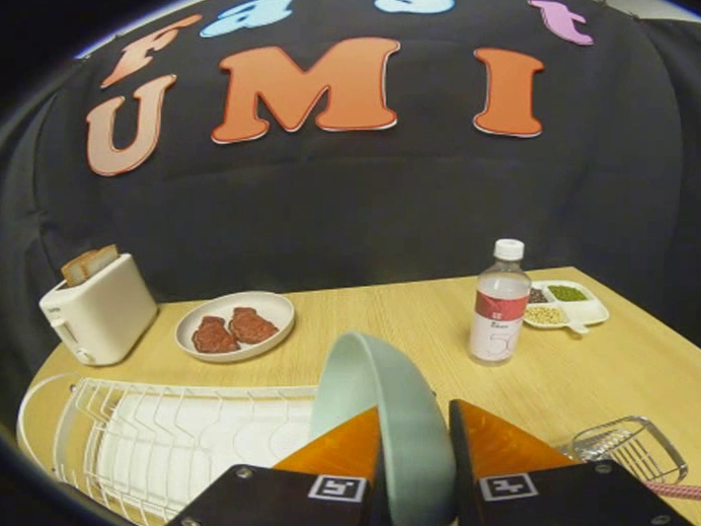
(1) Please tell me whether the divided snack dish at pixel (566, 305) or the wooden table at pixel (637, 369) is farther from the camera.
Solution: The divided snack dish
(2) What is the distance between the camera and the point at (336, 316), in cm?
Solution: 49.7 cm
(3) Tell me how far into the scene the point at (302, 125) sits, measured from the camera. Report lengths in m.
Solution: 0.525 m
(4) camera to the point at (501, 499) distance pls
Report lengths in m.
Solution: 0.051 m
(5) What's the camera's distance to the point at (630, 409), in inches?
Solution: 8.8 in
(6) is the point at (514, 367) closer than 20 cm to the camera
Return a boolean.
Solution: False
